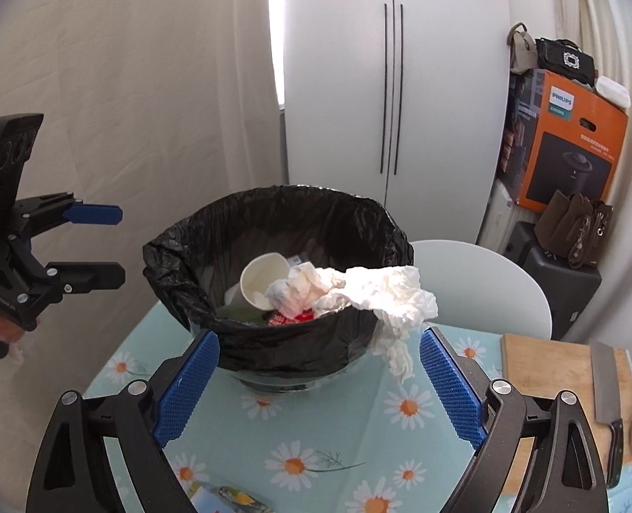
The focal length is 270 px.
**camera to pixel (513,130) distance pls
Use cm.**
80.9 cm.

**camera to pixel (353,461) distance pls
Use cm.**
24.1 cm.

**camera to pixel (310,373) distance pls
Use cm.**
21.0 cm.

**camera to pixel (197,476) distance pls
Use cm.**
21.6 cm.

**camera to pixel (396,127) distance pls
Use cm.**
103.6 cm.

